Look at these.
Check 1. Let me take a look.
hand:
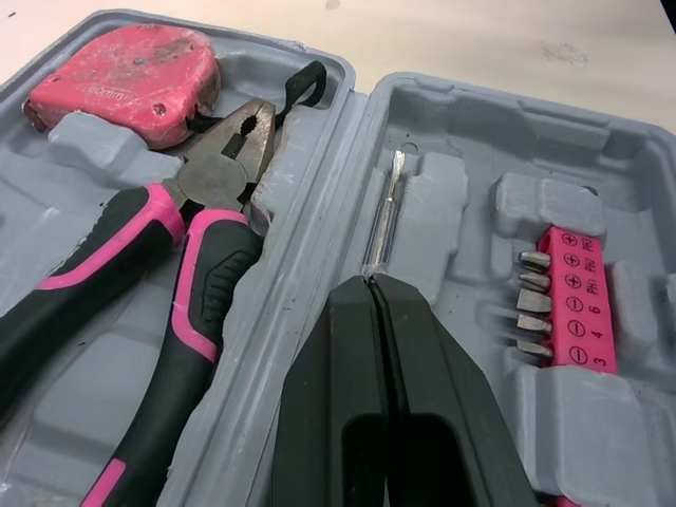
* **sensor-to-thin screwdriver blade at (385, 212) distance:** 12.7 centimeters
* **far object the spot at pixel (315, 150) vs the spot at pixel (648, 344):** the spot at pixel (315, 150)
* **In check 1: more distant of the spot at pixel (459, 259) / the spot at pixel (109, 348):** the spot at pixel (459, 259)
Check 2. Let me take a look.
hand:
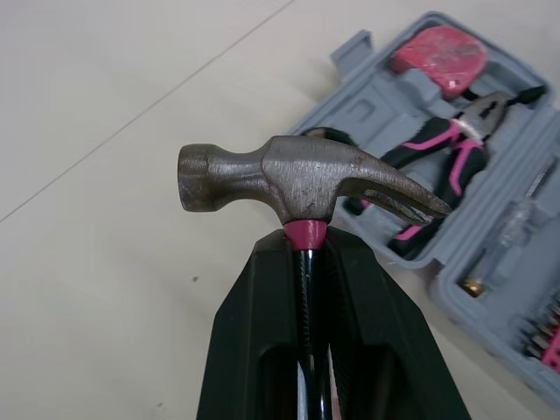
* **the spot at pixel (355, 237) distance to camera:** 8.9 centimeters
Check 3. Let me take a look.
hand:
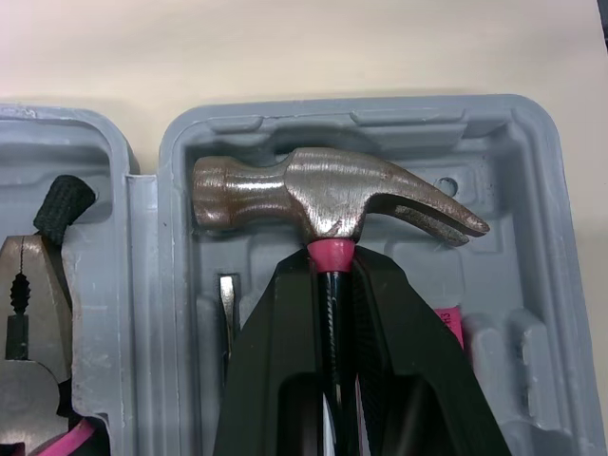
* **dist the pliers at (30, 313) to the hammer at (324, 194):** 8.9 centimeters
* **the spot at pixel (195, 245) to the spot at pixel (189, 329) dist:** 2.3 centimeters
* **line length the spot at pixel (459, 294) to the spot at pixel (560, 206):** 4.1 centimeters
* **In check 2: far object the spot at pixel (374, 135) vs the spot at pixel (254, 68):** the spot at pixel (254, 68)
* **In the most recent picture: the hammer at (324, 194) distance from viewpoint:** 9.5 centimeters
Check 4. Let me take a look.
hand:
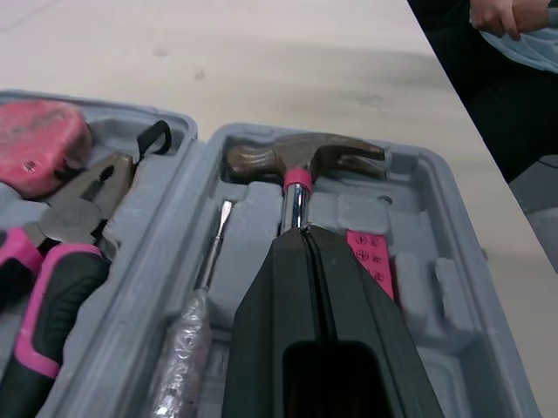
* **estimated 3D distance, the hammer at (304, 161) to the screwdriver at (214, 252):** 6.1 centimeters
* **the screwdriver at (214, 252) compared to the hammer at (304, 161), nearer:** the screwdriver
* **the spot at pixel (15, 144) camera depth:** 14.6 centimeters
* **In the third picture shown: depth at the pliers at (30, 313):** 10.4 centimeters
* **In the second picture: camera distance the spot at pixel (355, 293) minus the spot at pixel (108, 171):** -17.2 centimeters
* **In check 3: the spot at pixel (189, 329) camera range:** 10.1 centimeters
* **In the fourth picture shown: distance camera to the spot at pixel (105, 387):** 8.7 centimeters
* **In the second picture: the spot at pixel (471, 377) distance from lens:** 18.6 centimeters
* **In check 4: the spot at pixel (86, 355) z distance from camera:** 9.3 centimeters
